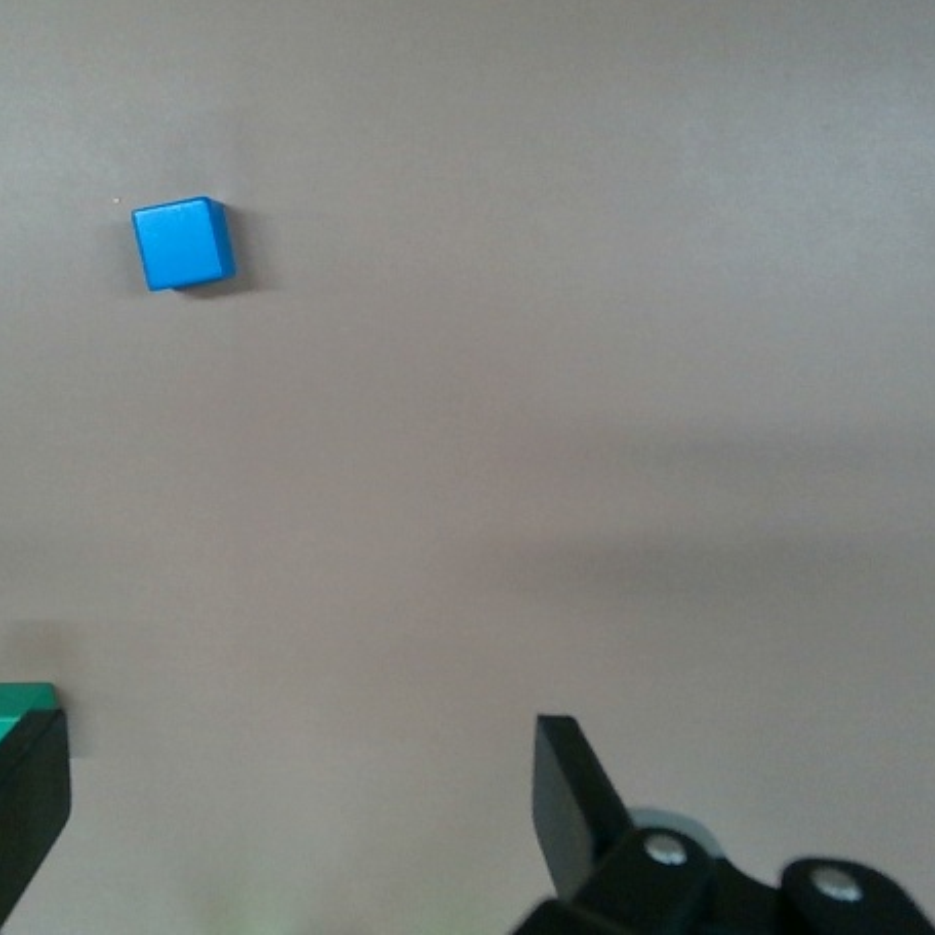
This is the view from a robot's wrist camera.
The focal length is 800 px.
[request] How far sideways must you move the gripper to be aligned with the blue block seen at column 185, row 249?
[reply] 0.094 metres left
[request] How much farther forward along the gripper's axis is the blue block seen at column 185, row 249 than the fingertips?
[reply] approx. 0.343 metres
